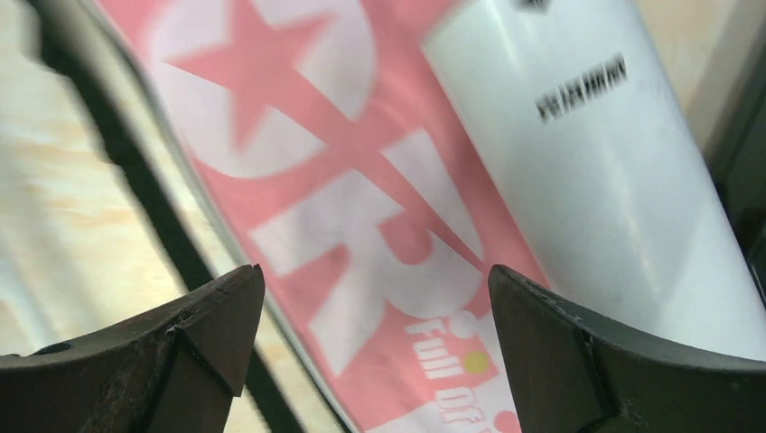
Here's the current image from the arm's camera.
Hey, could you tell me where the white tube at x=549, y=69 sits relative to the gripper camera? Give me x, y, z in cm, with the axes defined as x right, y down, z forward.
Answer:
[4.5, -4.1, 10.5]
